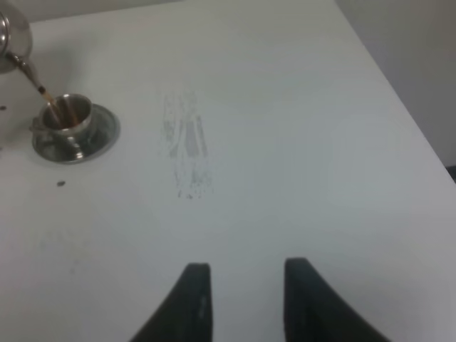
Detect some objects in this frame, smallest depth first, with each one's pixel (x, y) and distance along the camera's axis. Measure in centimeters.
- silver metal teapot: [16, 35], 40.1 cm
- silver metal cup: [70, 122], 47.8 cm
- silver metal saucer: [107, 132], 48.4 cm

